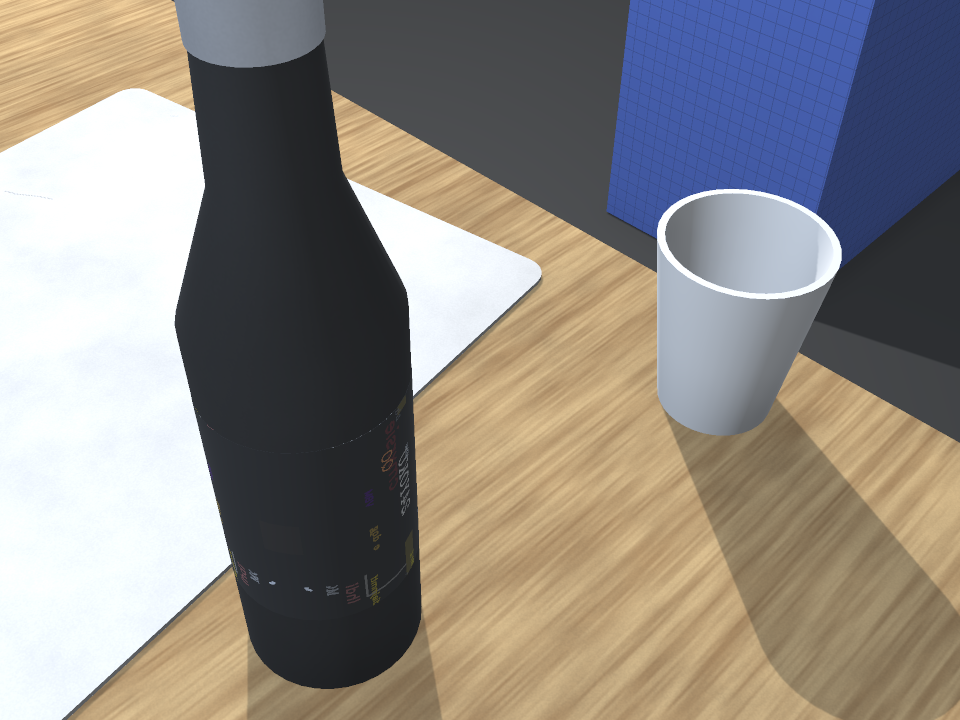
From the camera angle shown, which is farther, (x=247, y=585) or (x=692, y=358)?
(x=692, y=358)

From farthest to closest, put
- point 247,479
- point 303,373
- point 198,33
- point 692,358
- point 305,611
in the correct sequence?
point 692,358
point 305,611
point 247,479
point 303,373
point 198,33

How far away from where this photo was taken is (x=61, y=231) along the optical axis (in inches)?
20.78

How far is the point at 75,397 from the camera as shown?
445mm

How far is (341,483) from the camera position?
0.28 meters

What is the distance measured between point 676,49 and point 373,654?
4.633 feet

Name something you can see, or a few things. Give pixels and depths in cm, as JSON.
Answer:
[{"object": "bottle", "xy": [297, 354], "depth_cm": 25.5}]

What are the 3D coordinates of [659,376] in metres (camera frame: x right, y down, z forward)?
(0.074, 0.007, 0.441)

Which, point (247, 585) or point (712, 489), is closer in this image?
point (247, 585)

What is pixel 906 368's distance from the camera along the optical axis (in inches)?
63.22

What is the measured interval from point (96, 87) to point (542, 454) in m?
0.38

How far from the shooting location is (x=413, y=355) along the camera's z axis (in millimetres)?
466

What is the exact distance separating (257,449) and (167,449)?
165 millimetres

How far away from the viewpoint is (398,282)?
27.7cm

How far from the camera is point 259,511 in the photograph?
0.29m

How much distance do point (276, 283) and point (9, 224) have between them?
1.126ft

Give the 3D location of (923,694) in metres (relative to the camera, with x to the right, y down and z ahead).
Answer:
(0.145, 0.110, 0.353)

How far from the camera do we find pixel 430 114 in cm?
212.1
